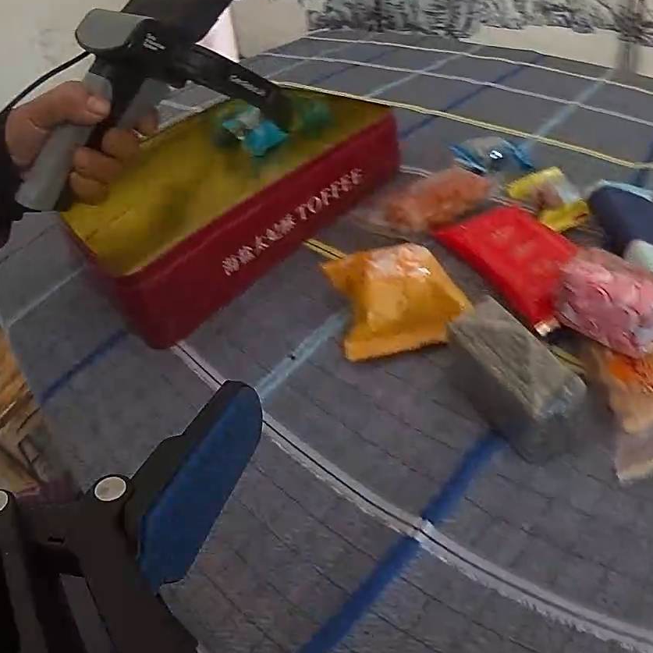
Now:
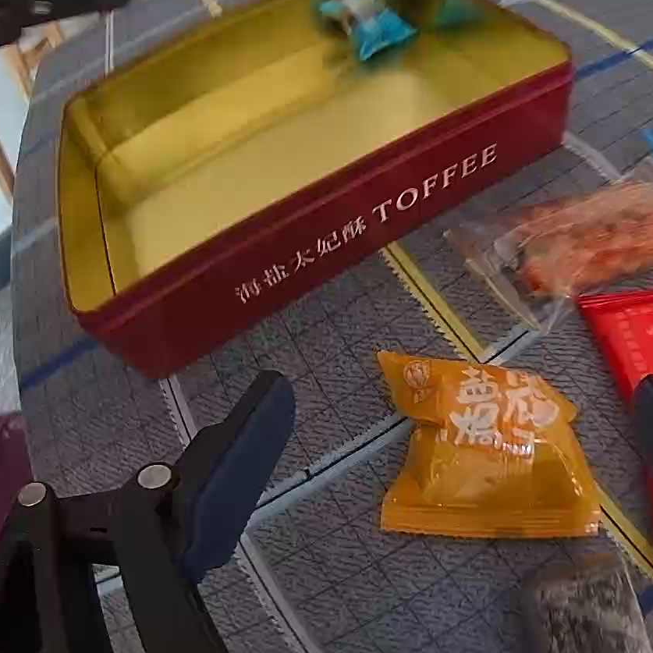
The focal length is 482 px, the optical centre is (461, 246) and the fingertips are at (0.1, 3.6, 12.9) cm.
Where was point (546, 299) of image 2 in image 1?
[410, 230]
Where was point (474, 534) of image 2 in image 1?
[408, 348]
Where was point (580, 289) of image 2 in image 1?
[428, 221]
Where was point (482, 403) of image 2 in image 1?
[386, 255]
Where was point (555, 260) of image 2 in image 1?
[409, 209]
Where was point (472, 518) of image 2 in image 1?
[403, 338]
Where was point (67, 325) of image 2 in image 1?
[80, 342]
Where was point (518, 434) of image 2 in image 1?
[410, 265]
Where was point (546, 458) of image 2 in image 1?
[434, 280]
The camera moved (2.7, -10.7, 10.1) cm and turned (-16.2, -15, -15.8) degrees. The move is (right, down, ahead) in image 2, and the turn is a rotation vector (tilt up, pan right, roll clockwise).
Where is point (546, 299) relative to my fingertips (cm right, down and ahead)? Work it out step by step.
Same point in image 1: (410, 230)
Lens distortion: small
Without the rotation = (410, 230) rotated by (16.2, 15, 15.8) degrees = (563, 92)
Disparity in y = 92 - 299 = -207 px
Pixels from centre = 92 - 246 = -154 px
Depth = (focal length * move down - pixels from centre * move ahead) / disparity = (482 * (-10.7) - (-154) * 10.1) / (-207) = (-5157.4 - (-1555.4)) / (-207) = -3602 / (-207) = 17.4 cm
Right of the camera = (x - centre x) * depth / focal length = (546 - 461) * 17.4 / 482 = 3.1 cm
Down from the camera = (y - centre y) * depth / focal length = (299 - 246) * 17.4 / 482 = 1.9 cm
Offset = (right, down, depth) - fingertips = (3.1, 1.9, 17.4) - (0.1, 3.6, 12.9) = (3.0, -1.7, 4.5) cm
If I closed now, would that point be between the fingertips? no
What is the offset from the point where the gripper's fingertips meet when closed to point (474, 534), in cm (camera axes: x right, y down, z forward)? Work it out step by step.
Same point in image 1: (408, 348)
Lens distortion: too large to triangulate
Depth by eye ~ 13.1 cm
Right of the camera ~ 0.4 cm
Down from the camera ~ 9.0 cm
Offset = (right, down, depth) - fingertips = (0.4, 9.0, 13.1) - (0.1, 3.6, 12.9) = (0.3, 5.4, 0.2) cm
If I closed now, would that point be between the fingertips? no
